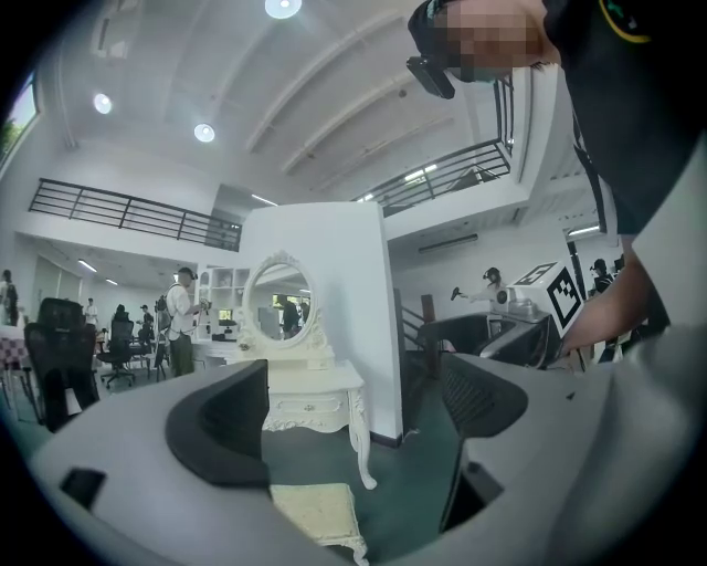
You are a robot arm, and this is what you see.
Give a pixel on a white dressing table, and its distance along the optical axis in feet.
(315, 392), 2 ft
I want to know how far point (354, 236) is from point (399, 166). (Unit: feet)
13 ft
